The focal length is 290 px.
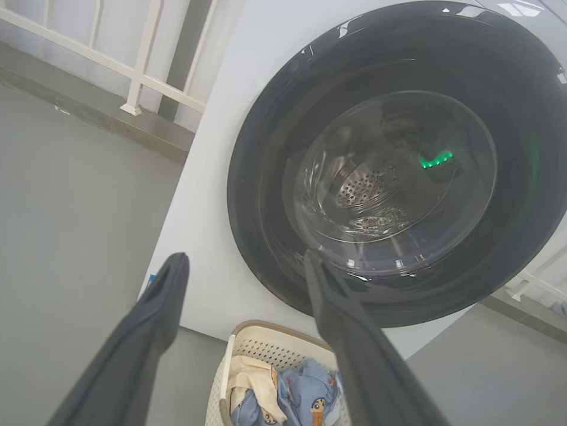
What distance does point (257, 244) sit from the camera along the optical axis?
0.445 meters

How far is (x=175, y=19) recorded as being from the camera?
0.919 m

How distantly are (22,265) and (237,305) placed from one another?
427 millimetres

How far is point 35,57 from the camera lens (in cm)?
101.3

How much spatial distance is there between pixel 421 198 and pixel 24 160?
0.974m

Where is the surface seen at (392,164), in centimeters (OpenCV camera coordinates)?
(16.3, -7.4, 46.4)

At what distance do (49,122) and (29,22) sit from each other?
35.0 cm

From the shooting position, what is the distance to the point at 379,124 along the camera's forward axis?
1.370 feet

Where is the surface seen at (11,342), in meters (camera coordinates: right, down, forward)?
(-0.429, 0.207, 0.418)

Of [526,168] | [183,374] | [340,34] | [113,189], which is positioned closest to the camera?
[340,34]

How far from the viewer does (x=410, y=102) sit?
396 mm

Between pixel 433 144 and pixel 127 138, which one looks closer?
pixel 433 144

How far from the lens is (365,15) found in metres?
0.305

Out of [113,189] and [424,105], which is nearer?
[424,105]

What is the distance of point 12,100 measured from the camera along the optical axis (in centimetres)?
91.2

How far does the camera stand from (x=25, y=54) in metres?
1.001

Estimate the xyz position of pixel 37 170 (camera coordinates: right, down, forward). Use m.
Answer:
(-0.671, -0.114, 0.731)

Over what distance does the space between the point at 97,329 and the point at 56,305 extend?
0.289 ft

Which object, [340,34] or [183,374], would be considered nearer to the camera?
[340,34]

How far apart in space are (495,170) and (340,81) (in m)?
0.262

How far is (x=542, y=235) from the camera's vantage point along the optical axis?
0.439 metres

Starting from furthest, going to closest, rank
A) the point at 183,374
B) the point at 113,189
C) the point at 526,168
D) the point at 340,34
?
the point at 113,189
the point at 183,374
the point at 526,168
the point at 340,34

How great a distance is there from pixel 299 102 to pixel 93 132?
96.8cm
